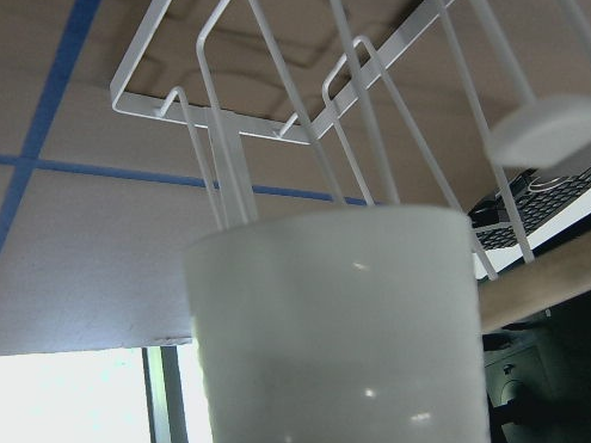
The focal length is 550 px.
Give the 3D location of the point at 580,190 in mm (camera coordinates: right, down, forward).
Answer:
(432, -47, 828)

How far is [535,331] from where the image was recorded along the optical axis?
636mm

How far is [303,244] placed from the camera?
0.112 metres

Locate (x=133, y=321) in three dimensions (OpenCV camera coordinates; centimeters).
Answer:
(-18.5, 11.4, 64.1)

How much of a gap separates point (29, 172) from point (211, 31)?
0.514 ft

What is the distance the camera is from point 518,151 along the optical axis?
0.333ft

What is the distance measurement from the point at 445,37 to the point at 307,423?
262 mm

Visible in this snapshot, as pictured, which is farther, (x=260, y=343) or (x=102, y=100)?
(x=102, y=100)

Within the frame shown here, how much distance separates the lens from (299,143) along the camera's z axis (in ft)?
1.243

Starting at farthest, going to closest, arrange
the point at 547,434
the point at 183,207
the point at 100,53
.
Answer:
the point at 547,434
the point at 183,207
the point at 100,53

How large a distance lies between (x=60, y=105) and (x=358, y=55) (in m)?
0.165

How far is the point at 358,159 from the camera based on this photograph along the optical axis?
0.417 meters

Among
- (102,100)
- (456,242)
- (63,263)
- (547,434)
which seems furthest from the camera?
(547,434)

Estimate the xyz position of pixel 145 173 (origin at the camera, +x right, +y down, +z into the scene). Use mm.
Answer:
(-101, -32, 371)

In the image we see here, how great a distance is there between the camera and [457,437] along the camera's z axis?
0.117 m

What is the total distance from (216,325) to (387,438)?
0.140ft

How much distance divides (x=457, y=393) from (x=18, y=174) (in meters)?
0.311

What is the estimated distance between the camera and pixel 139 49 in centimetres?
25.8

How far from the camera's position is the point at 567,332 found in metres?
0.594

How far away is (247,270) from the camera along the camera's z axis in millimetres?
117

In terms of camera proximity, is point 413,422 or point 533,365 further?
point 533,365

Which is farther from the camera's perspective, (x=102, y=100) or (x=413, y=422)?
(x=102, y=100)

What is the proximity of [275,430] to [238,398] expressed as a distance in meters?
0.011
